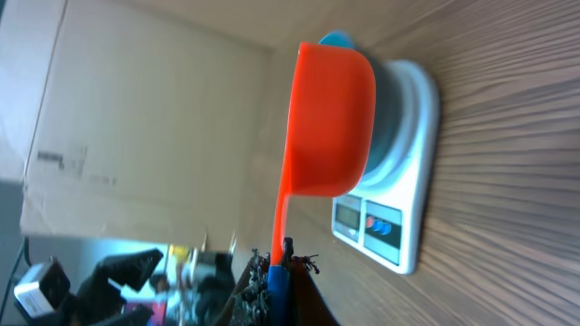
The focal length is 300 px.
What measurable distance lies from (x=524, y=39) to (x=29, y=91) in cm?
114.8

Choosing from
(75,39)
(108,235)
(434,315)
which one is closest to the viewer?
(434,315)

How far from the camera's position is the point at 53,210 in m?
0.94

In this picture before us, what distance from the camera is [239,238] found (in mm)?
1038

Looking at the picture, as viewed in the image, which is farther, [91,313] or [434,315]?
[91,313]

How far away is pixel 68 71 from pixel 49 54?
6.4 cm

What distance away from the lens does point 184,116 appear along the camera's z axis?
1023 millimetres

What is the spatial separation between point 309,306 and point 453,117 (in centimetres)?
27.5

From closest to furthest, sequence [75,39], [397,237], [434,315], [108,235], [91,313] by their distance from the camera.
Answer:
[434,315]
[397,237]
[91,313]
[75,39]
[108,235]

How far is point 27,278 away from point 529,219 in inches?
18.09

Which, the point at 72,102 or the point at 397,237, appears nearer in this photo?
the point at 397,237

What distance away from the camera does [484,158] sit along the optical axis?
246 mm

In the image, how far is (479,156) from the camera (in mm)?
250

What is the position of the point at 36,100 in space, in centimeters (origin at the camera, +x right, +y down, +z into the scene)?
(-75.2, -18.7, 88.0)

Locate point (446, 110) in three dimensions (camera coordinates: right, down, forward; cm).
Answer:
(15.0, -5.1, 29.2)

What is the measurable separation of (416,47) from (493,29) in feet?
0.32

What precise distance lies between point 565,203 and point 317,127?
0.19 meters

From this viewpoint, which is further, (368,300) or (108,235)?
(108,235)

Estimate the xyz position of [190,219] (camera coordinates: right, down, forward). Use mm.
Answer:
(-358, 203, 1085)

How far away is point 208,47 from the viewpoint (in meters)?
1.01

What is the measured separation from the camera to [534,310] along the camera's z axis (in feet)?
0.64

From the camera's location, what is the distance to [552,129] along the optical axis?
0.20 m

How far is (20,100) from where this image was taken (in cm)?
86.8
